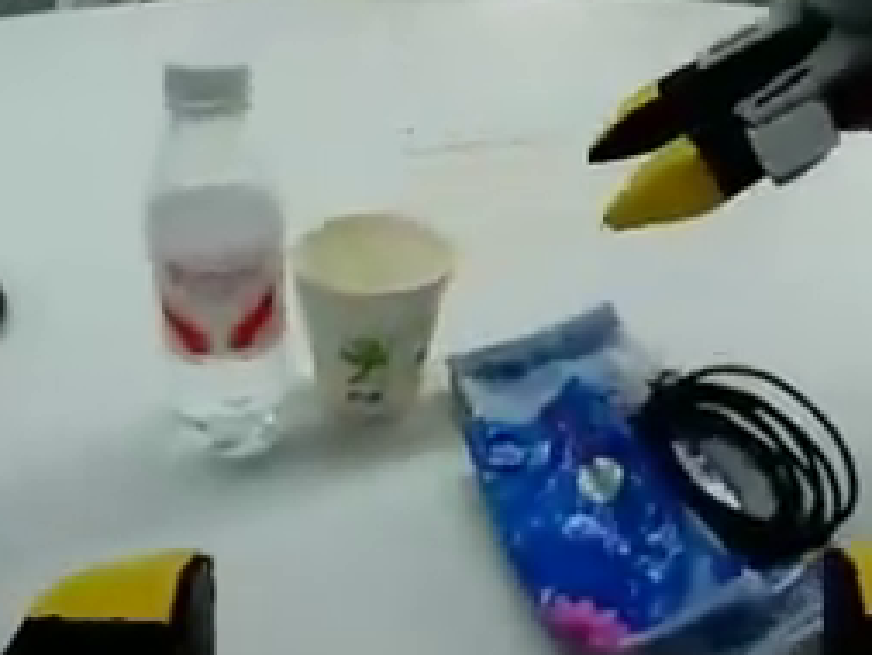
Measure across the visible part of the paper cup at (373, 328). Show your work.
True size ~ 9.9 cm
Opposite edges: (373, 212), (373, 418)
Size in the image = 418 - 212 = 206 px
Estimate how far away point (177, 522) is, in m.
0.270
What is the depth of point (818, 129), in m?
0.269
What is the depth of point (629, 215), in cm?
29.5
